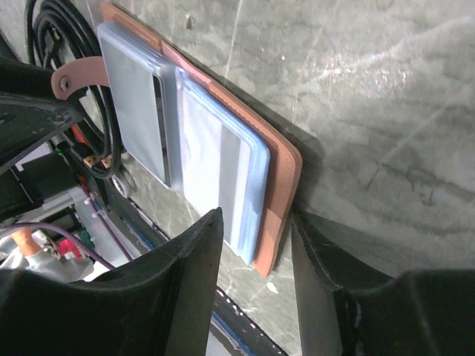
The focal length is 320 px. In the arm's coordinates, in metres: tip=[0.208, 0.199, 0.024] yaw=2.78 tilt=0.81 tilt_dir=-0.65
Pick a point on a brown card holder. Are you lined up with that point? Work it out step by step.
Brown card holder: at (285, 162)
Where the gripper would land if lowered straight down: (266, 209)
Gap right in the picture ≈ 0.009 m
Gap up in the picture ≈ 0.030 m
Picture right, in the arm's axes = (cos(yaw), sin(yaw)) = (cos(2.78), sin(2.78)) = (-0.935, 0.354)
Picture up, in the arm's axes = (-sin(yaw), cos(yaw)) = (-0.354, -0.935)
Move = gap right × picture right + gap up × picture up = 0.009 × (-0.935, 0.354) + 0.030 × (-0.354, -0.935) = (-0.019, -0.025) m
Target = tip + move = (0.208, 0.199) + (-0.019, -0.025) = (0.189, 0.174) m
Distance to move = √((-0.019)² + (-0.025)²) = 0.031 m
Lined up (within 0.02 m)? 0.031 ≥ 0.02, so no
